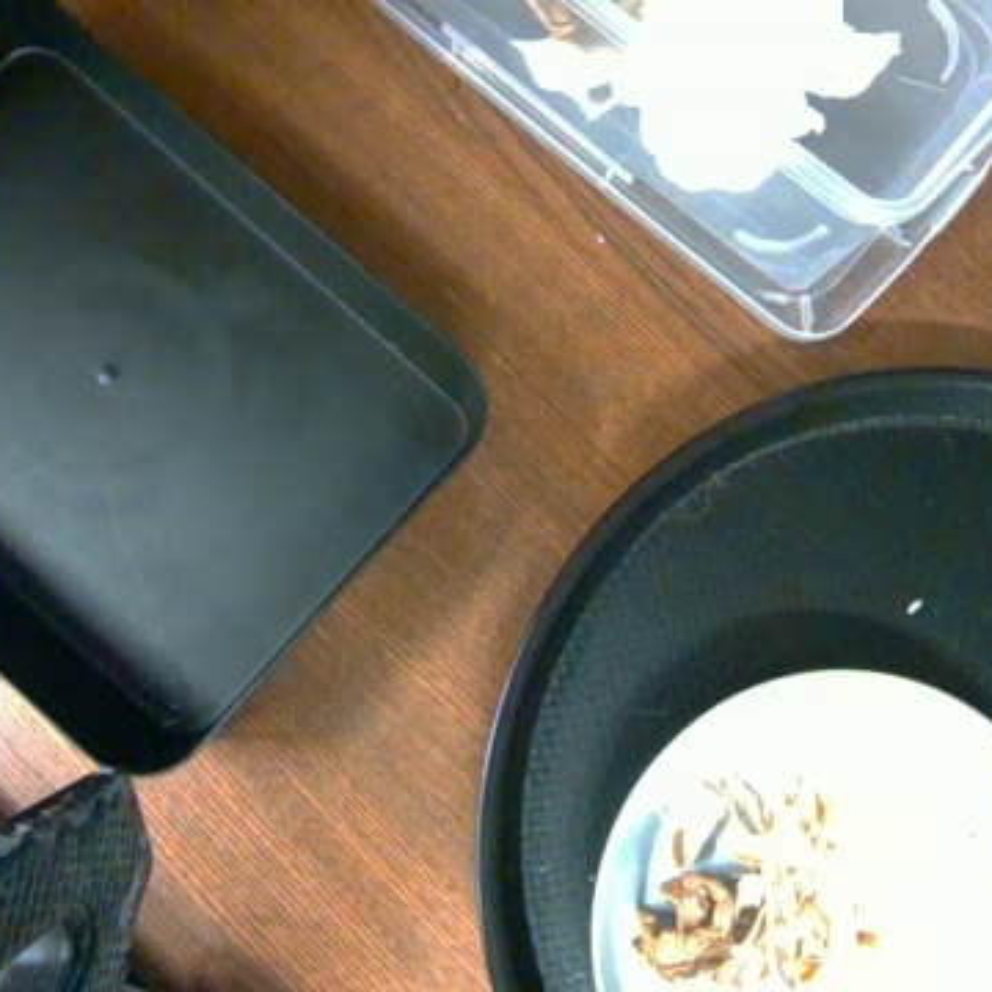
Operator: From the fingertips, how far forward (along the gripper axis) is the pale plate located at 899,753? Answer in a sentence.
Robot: For the fingertips to be even with the pale plate located at 899,753, the arm must advance 197 millimeters.
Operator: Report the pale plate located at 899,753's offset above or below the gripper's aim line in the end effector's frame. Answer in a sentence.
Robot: The up/down offset of the pale plate located at 899,753 from the tool axis, in the gripper frame, is 169 millimeters down.
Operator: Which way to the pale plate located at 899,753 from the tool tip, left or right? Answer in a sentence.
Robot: To bring the tool in line with the pale plate located at 899,753, nudge it right.
